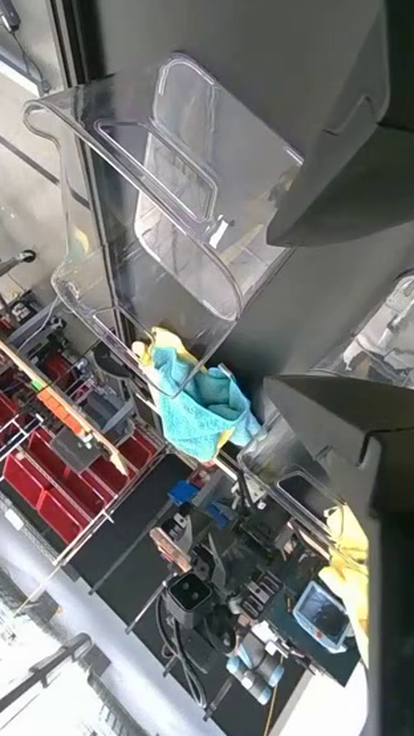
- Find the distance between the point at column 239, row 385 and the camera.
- 57.5cm
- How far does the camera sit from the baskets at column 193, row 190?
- 25.5cm
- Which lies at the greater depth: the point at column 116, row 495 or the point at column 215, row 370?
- the point at column 116, row 495
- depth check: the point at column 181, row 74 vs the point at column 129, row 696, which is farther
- the point at column 129, row 696
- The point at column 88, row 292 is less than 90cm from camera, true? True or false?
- true
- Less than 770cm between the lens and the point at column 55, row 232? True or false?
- true
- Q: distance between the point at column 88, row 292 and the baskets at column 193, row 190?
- 34.8cm
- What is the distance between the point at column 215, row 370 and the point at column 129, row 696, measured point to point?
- 429.7cm
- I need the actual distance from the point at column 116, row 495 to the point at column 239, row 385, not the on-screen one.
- 355.1cm
